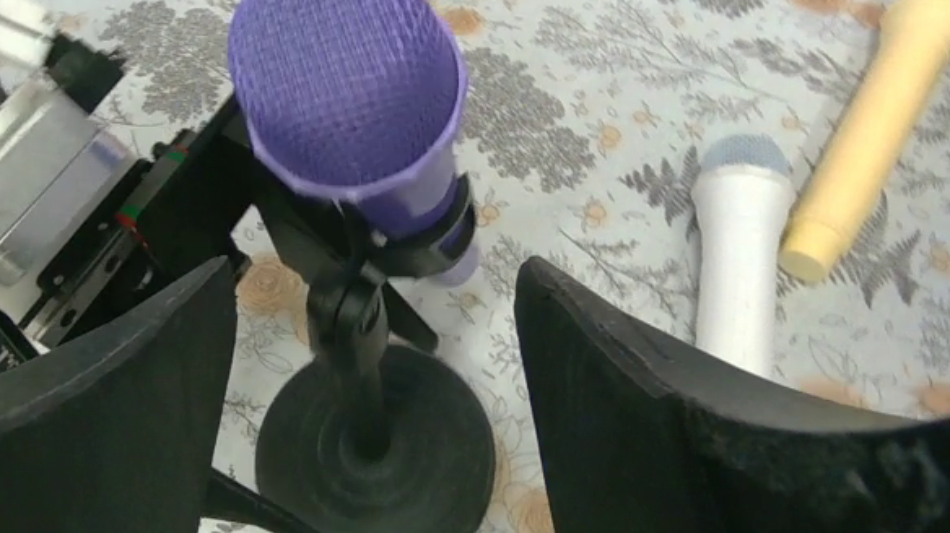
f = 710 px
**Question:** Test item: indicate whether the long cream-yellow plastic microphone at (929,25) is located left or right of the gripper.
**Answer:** Right, I think.

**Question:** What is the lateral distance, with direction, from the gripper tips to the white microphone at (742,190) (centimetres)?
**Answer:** Probably 18.5 cm to the right.

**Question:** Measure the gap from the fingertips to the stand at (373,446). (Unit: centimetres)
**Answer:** The gap is 19.2 cm.

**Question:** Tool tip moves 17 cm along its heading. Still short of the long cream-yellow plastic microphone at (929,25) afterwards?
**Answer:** yes

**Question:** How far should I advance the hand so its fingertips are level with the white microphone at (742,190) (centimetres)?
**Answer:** Still 14.4 cm.

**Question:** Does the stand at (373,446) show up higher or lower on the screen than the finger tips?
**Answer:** In the photo, the stand at (373,446) appears lower than the finger tips.

